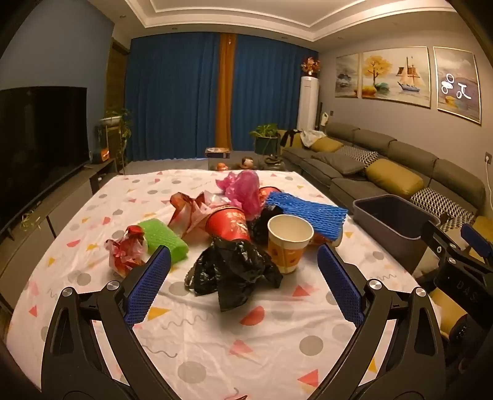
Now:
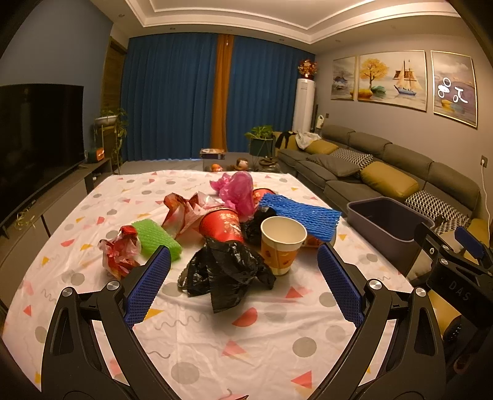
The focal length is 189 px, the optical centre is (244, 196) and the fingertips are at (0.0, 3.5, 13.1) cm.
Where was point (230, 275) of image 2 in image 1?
[237, 274]
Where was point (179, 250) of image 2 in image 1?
[185, 249]
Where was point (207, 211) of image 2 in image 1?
[213, 210]
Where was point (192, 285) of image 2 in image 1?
[199, 284]
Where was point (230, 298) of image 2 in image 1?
[237, 297]
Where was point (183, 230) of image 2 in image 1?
[189, 230]
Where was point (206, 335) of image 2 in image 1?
[213, 334]
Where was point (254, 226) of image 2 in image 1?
[261, 224]
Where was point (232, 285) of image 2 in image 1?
[239, 284]
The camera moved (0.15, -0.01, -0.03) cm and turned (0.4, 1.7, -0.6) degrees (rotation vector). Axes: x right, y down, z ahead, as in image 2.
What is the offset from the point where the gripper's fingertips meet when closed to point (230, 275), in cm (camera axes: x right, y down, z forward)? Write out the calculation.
Match in image 1: (237, 274)
Lens distortion: small
With the camera's turn undone = (237, 274) rotated by (-0.4, -1.7, 0.6) degrees = (231, 276)
Disparity in x = 231 - 230 = 1 px, too small to triangulate
Depth by eye ≈ 19.5 cm
Right of the camera ≈ -1.5 cm
Down from the camera ≈ 8.8 cm
From the fingertips = (right, down, depth) - fingertips = (-1.5, 8.8, 19.5) - (0.0, 3.5, 13.1) = (-1.5, 5.3, 6.4) cm
Between the fingers? no
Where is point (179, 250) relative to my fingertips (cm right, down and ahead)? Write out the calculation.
Match in image 1: (185, 249)
Lens distortion: small
With the camera's turn undone = (185, 249) rotated by (-0.4, -1.7, 0.6) degrees = (178, 250)
Disparity in x = 178 - 179 = -1 px, too small to triangulate
Depth by eye ≈ 30.0 cm
Right of the camera ≈ -11.1 cm
Down from the camera ≈ 9.3 cm
From the fingertips = (right, down, depth) - fingertips = (-11.1, 9.3, 30.0) - (0.0, 3.5, 13.1) = (-11.1, 5.8, 16.9) cm
Between the fingers? no
